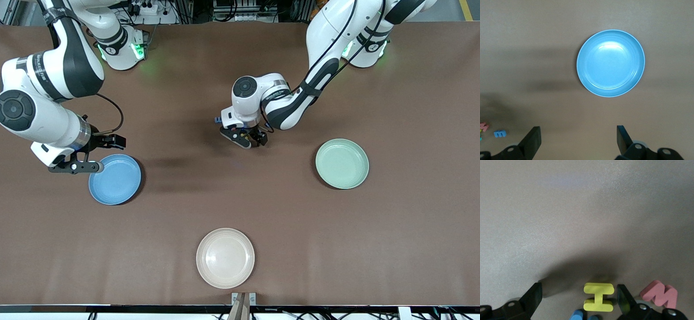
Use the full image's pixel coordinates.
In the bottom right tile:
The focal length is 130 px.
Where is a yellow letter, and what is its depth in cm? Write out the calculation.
Position in the image: (598, 301)
Endpoints: (598, 311), (599, 283)
Apparent size = √((599 − 598)² + (311 − 283)²) = 28 px
True size ≈ 3.1 cm
Distance from the camera = focal length × true size / apparent size = 130 × 3.1 / 28 = 14.4 cm
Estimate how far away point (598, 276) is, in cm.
14.0
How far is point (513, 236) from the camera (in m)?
0.138
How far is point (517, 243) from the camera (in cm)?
13.9
